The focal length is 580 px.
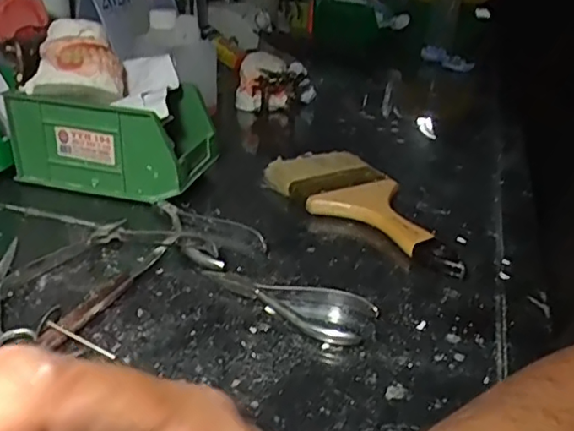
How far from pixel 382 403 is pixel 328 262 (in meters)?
0.149

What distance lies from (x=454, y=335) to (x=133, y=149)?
309 millimetres

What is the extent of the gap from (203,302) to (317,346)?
0.086m

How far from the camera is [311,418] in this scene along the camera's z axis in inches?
12.09

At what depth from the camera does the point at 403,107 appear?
1463 mm

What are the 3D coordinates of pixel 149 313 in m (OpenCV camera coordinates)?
(-0.090, 0.064, 0.382)

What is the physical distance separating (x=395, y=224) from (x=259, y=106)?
356mm

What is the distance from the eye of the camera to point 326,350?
359 mm

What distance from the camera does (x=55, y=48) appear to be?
50.8 centimetres

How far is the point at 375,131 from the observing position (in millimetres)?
750

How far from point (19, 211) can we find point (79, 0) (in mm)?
448

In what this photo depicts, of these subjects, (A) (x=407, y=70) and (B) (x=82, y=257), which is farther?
(A) (x=407, y=70)

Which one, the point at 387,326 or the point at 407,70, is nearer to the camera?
the point at 387,326

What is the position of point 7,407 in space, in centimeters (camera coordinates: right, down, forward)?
(-4.8, 3.3, 10.0)

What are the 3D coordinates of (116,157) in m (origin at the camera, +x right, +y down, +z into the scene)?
(-0.152, -0.052, 0.518)

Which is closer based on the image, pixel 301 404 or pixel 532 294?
pixel 301 404

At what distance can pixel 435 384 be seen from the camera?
33.6 cm

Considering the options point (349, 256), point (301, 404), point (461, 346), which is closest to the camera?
point (301, 404)

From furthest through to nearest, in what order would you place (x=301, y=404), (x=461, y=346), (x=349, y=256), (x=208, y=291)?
1. (x=349, y=256)
2. (x=208, y=291)
3. (x=461, y=346)
4. (x=301, y=404)

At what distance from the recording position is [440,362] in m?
0.352

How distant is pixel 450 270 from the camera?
1.419 feet

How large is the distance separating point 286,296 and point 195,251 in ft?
0.257

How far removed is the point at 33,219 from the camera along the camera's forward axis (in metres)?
0.485
